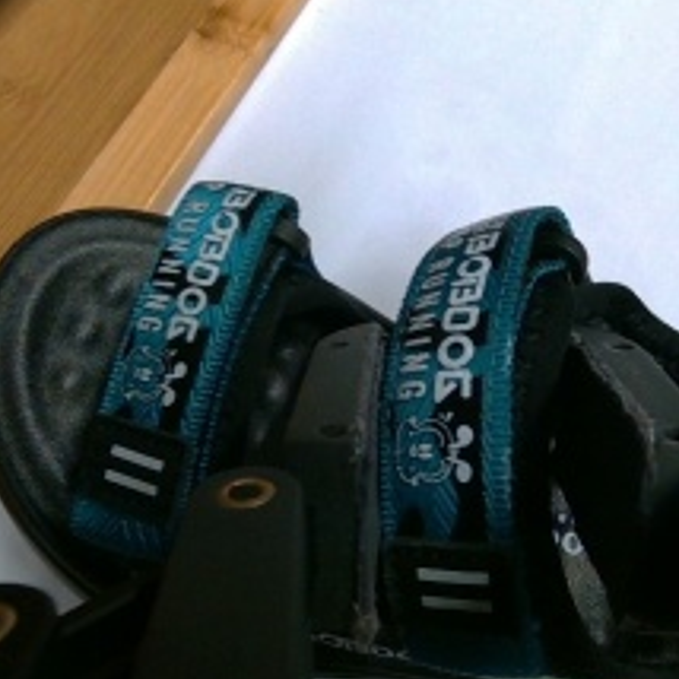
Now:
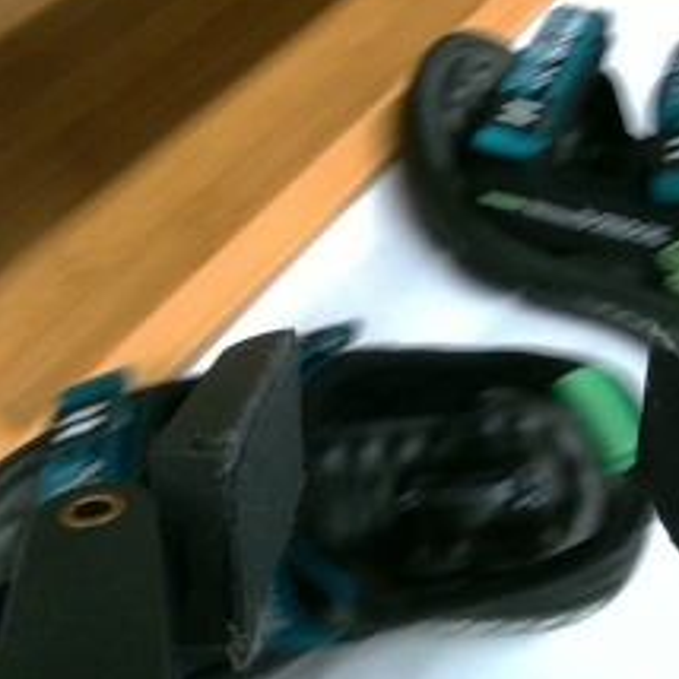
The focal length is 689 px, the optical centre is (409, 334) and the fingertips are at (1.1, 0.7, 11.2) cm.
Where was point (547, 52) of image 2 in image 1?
[175, 320]
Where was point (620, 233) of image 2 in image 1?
[369, 653]
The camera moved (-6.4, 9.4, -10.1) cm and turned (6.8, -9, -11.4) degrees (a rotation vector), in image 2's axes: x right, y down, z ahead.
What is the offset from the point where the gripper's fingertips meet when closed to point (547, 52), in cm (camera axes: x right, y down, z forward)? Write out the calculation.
Same point in image 1: (175, 320)
Lens distortion: small
With the camera's turn undone = (175, 320) rotated by (-6.8, 9, 11.4) degrees = (289, 367)
Shift in y = 367 - 52 = 315 px
Pixels from centre = 367 - 334 = 33 px
Depth = (focal length · move down - pixels from centre · move ahead) / shift = (689 · 9.4 - 33 · (-10.1)) / 315 = (6476.6 - (-333.3)) / 315 = 6809.9 / 315 = 21.6 cm
Right of the camera = (x - centre x) · depth / focal length = (547 - 409) · 21.6 / 689 = 4.3 cm
Down from the camera = (y - centre y) · depth / focal length = (52 - 334) · 21.6 / 689 = -8.8 cm
From the fingertips = (right, down, depth) - fingertips = (4.3, -8.8, 21.6) - (1.1, 0.7, 11.2) = (3.2, -9.5, 10.4) cm
Between the fingers? no
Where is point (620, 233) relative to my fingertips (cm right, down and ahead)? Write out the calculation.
Same point in image 1: (369, 653)
Lens distortion: small
With the camera's turn undone = (369, 653) rotated by (-6.8, 9, 11.4) degrees = (403, 752)
Shift in y = 752 - 233 = 519 px
Pixels from centre = 752 - 334 = 418 px
Depth = (focal length · move down - pixels from centre · move ahead) / shift = (689 · 9.4 - 418 · (-10.1)) / 519 = (6476.6 - (-4221.8)) / 519 = 10698.4 / 519 = 20.6 cm
Right of the camera = (x - centre x) · depth / focal length = (620 - 409) · 20.6 / 689 = 6.3 cm
Down from the camera = (y - centre y) · depth / focal length = (233 - 334) · 20.6 / 689 = -3.0 cm
From the fingertips = (right, down, depth) - fingertips = (6.3, -3.0, 20.6) - (1.1, 0.7, 11.2) = (5.2, -3.7, 9.4) cm
Between the fingers? no
